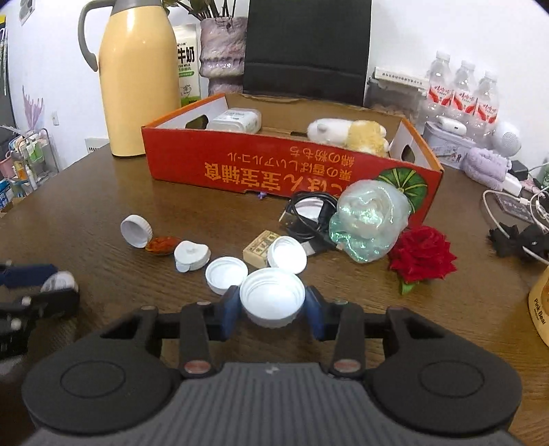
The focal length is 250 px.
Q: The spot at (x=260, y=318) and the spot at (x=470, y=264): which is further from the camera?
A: The spot at (x=470, y=264)
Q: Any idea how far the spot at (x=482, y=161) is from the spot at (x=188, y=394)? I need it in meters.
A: 0.506 meters
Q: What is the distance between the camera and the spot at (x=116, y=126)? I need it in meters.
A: 0.326 meters
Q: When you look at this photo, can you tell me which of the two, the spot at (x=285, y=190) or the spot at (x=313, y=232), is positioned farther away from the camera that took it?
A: The spot at (x=285, y=190)
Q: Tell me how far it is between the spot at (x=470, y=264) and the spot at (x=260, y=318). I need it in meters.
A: 0.217 meters
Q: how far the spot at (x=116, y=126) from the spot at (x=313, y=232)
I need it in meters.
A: 0.344 meters
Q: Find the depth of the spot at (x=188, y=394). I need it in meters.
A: 0.045 meters
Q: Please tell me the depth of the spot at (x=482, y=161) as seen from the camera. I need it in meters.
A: 0.331 meters
